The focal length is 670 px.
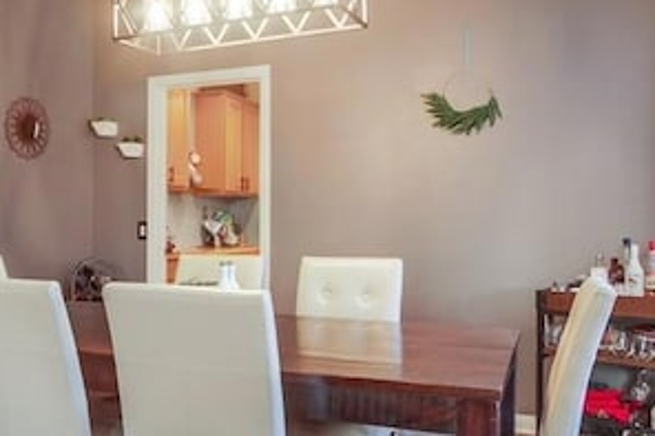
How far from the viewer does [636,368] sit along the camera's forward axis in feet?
10.7

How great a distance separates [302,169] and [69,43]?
5.88 feet

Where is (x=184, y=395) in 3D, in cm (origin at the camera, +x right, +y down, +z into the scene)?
(-35, 43, 161)

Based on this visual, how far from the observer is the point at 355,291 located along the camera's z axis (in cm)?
284

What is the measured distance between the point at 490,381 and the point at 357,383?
0.32 m

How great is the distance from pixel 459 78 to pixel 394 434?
206 centimetres

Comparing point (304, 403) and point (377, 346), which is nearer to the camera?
point (304, 403)

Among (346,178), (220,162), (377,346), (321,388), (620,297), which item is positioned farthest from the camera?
(220,162)

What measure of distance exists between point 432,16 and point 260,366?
2774mm

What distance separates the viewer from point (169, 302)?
1.55m

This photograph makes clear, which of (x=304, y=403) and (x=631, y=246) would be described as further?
(x=631, y=246)

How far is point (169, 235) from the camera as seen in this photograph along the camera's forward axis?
5.03 m

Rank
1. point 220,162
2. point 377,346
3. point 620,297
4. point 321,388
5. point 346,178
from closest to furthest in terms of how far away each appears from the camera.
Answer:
1. point 321,388
2. point 377,346
3. point 620,297
4. point 346,178
5. point 220,162

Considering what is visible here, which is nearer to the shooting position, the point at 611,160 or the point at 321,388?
the point at 321,388

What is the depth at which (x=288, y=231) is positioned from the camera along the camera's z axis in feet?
13.4

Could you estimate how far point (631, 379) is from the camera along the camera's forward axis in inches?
132

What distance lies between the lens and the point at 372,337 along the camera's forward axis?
2238 millimetres

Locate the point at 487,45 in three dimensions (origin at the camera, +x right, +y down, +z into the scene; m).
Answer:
(0.85, -0.92, 3.68)

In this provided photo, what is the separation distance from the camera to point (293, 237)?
160 inches

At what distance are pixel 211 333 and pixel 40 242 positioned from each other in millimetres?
2974

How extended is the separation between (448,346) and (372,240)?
5.93 feet

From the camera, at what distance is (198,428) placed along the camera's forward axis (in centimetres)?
162

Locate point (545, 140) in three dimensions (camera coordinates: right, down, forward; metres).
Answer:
(1.12, -0.40, 3.58)
